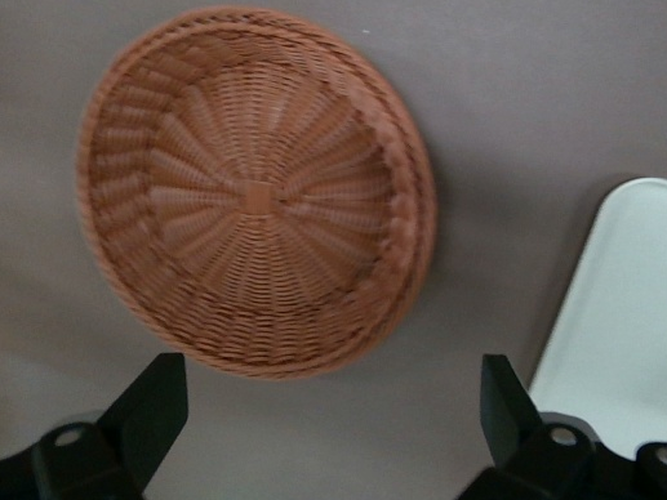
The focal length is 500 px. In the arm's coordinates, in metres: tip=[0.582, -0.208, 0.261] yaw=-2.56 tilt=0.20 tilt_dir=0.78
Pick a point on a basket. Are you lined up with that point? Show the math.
Basket: at (258, 205)
Where the gripper would land: (410, 217)
Offset right in the image: about -0.135 m
Offset up in the image: about -0.006 m, after correcting for the viewing angle (in raw pixels, the point is above the landing spot)
Image right, in the arm's axes = (cos(yaw), sin(yaw)) = (cos(-2.56), sin(-2.56)) = (-0.836, -0.549)
Image up, in the arm's axes = (-sin(yaw), cos(yaw)) = (0.549, -0.836)
Move = offset right * image right + offset up * image up = -0.135 * (-0.836, -0.549) + (-0.006) * (0.549, -0.836) = (0.110, 0.079) m
Target = tip + move = (0.582, -0.208) + (0.110, 0.079) = (0.692, -0.129) m
Distance to move = sqrt(0.110^2 + 0.079^2) = 0.135 m
Lined up (within 0.02 m)? 0.135 >= 0.02, so no
